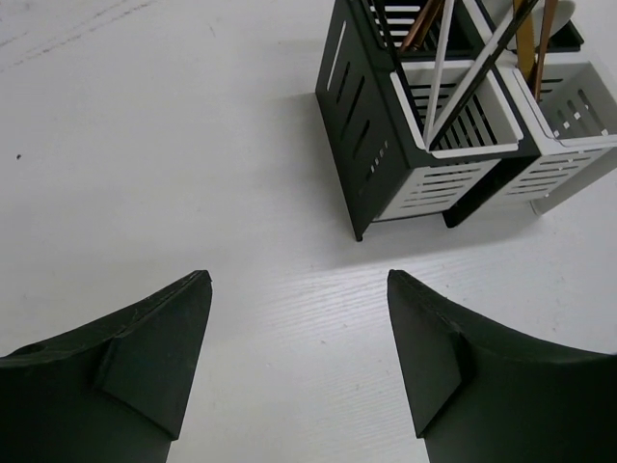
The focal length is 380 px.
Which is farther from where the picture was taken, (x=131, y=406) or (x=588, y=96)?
(x=588, y=96)

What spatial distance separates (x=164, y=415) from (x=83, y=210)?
11.42 inches

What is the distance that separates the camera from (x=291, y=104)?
0.416 metres

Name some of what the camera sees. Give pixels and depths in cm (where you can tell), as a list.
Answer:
- black container (355, 106): 31.8 cm
- white container (578, 130)

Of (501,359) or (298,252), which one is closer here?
(501,359)

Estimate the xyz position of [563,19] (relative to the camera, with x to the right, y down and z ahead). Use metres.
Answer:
(0.223, -0.192, 0.330)

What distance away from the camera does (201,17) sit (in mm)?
446

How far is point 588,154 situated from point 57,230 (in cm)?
44.3

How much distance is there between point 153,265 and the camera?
0.324m

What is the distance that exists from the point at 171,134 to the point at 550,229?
1.356 feet

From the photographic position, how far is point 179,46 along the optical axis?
42.4cm

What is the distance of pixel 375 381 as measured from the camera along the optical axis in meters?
0.315

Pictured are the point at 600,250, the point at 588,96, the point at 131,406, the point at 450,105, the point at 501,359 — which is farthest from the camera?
the point at 600,250

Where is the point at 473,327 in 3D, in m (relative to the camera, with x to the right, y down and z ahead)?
(0.037, 0.021, 0.086)

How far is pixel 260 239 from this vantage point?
349mm

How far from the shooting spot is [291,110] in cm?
41.3

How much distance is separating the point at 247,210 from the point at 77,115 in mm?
196

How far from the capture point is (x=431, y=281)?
0.360 m
